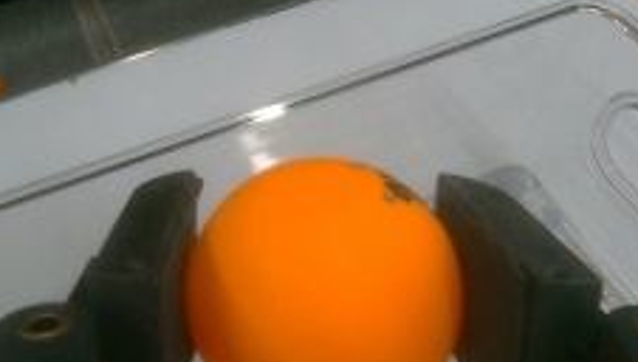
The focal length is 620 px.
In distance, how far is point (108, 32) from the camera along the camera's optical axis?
128.0 centimetres

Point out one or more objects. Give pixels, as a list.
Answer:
- clear plastic tray (534,80)
- orange ball (320,292)

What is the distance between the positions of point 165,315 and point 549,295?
4.4 centimetres

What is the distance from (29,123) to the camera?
0.242 m

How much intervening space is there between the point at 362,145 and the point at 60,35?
3.995 ft

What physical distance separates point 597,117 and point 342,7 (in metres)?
0.133

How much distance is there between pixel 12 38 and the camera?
49.53 inches

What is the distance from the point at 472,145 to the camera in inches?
9.45

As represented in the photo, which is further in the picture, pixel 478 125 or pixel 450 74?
pixel 478 125

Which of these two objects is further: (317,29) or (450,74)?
(317,29)

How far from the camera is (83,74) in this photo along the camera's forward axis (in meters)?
0.259

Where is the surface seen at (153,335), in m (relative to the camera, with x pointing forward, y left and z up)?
(0.069, 0.019, -0.018)

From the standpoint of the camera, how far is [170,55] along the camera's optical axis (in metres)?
0.268

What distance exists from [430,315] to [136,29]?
132.1 centimetres

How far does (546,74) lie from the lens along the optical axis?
20.0 cm

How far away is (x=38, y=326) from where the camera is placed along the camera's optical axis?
0.066 m

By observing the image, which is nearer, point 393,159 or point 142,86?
point 393,159

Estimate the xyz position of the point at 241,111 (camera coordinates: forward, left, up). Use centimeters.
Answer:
(25.2, 3.2, 2.9)
